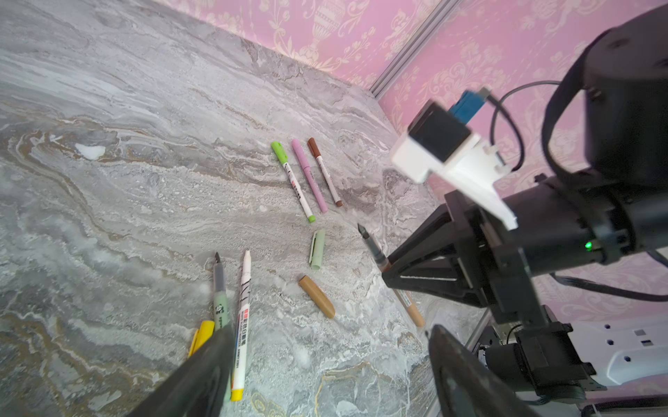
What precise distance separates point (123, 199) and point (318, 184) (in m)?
0.26

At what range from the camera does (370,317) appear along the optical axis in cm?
33.4

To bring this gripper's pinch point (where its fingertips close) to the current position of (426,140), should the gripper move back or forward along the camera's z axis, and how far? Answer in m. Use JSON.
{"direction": "forward", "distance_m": 0.057}

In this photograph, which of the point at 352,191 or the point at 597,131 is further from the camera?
the point at 352,191

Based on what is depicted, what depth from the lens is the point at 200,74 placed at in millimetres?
376

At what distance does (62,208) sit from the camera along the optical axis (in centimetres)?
19.8

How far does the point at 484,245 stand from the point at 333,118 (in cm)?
47.3

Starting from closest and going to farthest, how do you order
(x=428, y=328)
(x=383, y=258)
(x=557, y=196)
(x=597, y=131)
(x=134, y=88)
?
(x=597, y=131), (x=557, y=196), (x=383, y=258), (x=134, y=88), (x=428, y=328)

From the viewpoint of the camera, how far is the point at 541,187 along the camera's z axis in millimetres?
171

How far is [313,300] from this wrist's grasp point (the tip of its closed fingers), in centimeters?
21.0

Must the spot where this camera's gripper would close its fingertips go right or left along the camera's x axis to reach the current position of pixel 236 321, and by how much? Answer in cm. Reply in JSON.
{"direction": "left", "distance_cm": 9.3}

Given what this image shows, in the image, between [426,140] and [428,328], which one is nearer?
[426,140]

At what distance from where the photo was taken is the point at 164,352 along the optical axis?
0.19m

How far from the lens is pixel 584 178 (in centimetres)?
15.3

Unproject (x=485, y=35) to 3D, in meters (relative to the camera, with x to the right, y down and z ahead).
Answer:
(0.425, -0.438, 0.648)

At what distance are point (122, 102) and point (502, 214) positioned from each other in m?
0.40

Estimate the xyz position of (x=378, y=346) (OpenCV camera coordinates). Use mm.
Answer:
(63, 180, 316)

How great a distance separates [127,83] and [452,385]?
415mm

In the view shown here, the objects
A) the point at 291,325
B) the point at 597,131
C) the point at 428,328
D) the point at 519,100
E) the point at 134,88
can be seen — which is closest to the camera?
the point at 597,131

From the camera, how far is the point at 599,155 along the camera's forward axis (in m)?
0.13

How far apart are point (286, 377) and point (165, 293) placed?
137 mm

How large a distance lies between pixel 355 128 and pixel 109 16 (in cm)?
47.8

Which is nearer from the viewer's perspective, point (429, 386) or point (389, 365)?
point (389, 365)

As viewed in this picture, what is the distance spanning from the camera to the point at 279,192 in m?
0.35

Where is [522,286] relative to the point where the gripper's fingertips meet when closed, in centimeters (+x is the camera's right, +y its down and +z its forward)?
(11.9, -0.3, 5.1)

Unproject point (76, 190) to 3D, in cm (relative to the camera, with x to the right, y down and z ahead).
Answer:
(-22.9, -1.2, 21.0)

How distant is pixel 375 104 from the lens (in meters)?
0.80
